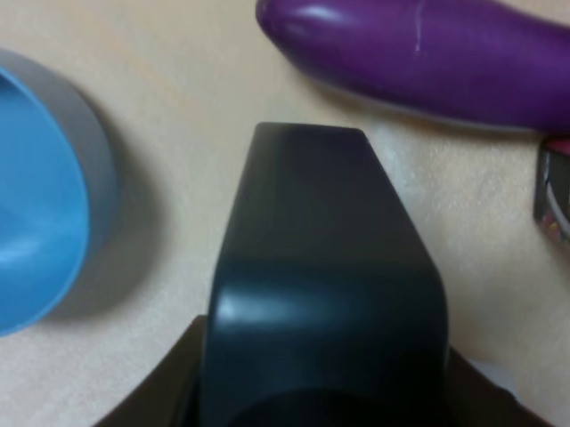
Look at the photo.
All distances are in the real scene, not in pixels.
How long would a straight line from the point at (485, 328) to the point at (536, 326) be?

Straight line: 0.9 inches.

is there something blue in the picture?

yes, on the left side

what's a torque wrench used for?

it's used to tighten a bolt or nut to a specific tightness.

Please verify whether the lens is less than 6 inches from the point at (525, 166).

nope

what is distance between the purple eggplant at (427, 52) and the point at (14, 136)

Somewhere around 6.8 inches.

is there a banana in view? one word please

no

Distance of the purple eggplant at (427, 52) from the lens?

It's roughly 7.1 inches from the lens.

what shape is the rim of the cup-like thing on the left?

round, like a circle

